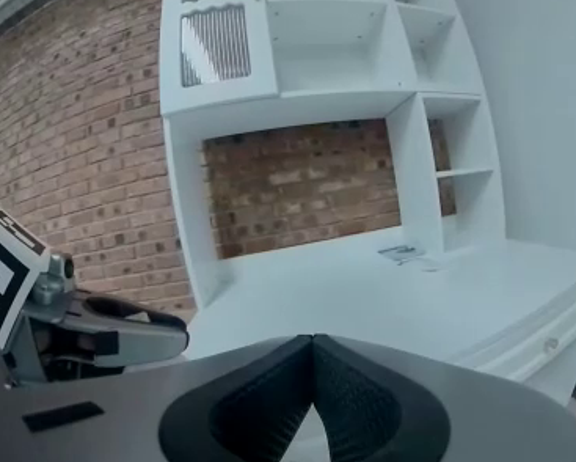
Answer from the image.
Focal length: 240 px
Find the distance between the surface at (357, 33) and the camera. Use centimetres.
66.9
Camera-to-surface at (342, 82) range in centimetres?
75.7
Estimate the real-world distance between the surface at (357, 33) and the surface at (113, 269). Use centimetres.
129.8
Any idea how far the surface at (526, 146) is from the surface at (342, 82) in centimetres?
75.0
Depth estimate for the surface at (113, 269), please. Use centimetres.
87.5
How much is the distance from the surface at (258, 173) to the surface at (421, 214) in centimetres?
58.2
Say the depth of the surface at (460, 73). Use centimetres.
59.6
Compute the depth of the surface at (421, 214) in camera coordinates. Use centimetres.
67.0
